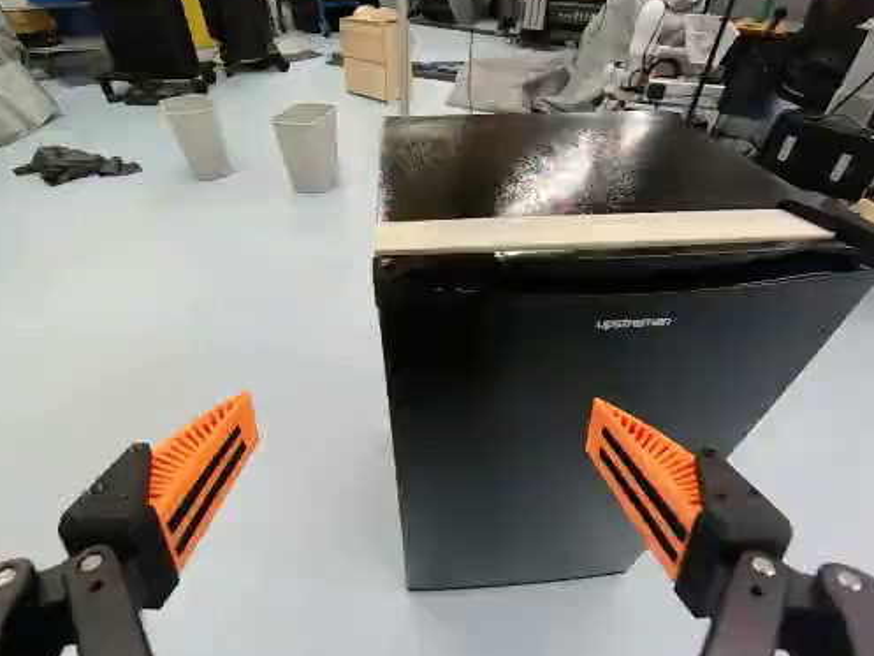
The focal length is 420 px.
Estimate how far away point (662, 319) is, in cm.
39.4
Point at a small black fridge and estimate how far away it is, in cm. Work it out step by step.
Position in the image: (677, 328)
Opposite edges: (384, 354), (823, 342)
Size in pixels = √((823 - 384)² + (354 - 342)²) = 439 px
Physical size ≈ 45.7 cm
Distance = focal length × physical size / size in pixels = 420 × 45.7 / 439 = 43.7 cm
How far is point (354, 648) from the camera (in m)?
0.793
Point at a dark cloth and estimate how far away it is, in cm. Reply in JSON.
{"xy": [55, 164], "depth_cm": 237.6}
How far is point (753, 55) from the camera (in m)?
2.199
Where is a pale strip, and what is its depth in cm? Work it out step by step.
Position in the image: (720, 225)
Opposite edges: (376, 238), (816, 225)
Size in pixels = √((816 - 376)² + (238 - 225)²) = 440 px
Physical size ≈ 42.8 cm
Distance = focal length × physical size / size in pixels = 420 × 42.8 / 440 = 40.9 cm
